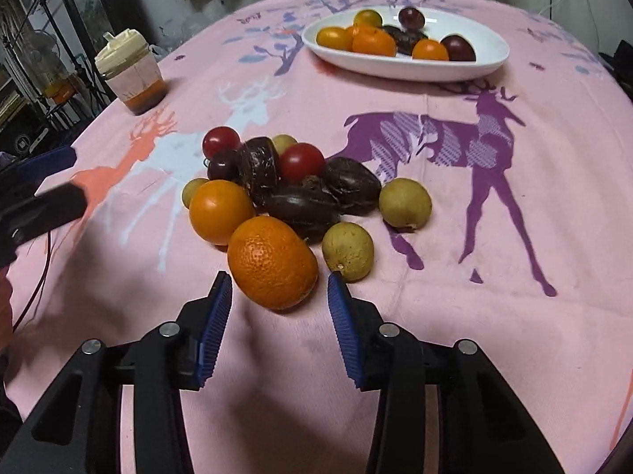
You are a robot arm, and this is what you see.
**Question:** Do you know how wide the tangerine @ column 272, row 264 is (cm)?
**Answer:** The tangerine @ column 272, row 264: about 4.2 cm.

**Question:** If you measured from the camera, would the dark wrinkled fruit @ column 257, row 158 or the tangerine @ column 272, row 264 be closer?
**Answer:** The tangerine is closer to the camera.

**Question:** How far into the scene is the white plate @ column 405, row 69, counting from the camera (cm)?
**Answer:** 18.7 cm or so.

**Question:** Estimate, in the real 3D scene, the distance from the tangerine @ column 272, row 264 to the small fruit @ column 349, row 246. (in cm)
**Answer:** About 3.6 cm apart.

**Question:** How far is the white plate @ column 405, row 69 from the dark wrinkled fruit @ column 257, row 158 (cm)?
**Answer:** It's about 14.9 cm.

